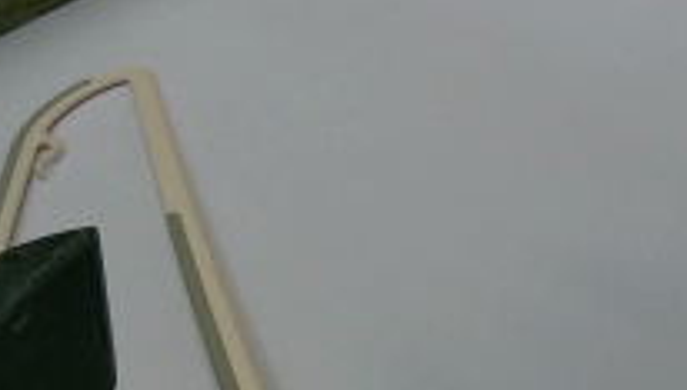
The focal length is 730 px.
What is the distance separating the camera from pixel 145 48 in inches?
16.45

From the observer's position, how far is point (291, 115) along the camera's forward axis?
1.145ft

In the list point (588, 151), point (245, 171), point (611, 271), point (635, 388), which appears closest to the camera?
point (635, 388)

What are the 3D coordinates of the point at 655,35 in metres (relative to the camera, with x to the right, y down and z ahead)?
(0.155, -0.080, 0.353)

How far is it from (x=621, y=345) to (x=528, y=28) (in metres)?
0.201

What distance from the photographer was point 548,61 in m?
0.349

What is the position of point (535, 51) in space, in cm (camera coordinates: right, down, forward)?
(9.6, -7.1, 35.7)

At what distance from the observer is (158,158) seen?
1.100 ft

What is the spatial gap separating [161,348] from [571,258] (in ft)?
0.491

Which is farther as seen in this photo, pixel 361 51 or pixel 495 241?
pixel 361 51

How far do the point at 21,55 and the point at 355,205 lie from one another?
9.80 inches

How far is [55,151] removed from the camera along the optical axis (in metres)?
0.350

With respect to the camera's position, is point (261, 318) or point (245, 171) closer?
point (261, 318)

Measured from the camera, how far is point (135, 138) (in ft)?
1.165

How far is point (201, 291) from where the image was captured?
0.885ft

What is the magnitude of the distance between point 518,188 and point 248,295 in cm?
11.4

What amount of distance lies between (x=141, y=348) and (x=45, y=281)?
18.8cm

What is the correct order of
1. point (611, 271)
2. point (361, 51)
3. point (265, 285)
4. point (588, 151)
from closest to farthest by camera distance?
point (611, 271)
point (265, 285)
point (588, 151)
point (361, 51)

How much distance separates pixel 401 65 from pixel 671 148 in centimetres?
13.8

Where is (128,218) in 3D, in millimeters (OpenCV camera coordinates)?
(-91, 10, 313)

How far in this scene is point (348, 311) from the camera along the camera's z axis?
257mm

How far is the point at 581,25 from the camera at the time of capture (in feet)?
1.213

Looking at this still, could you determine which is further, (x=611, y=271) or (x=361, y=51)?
(x=361, y=51)
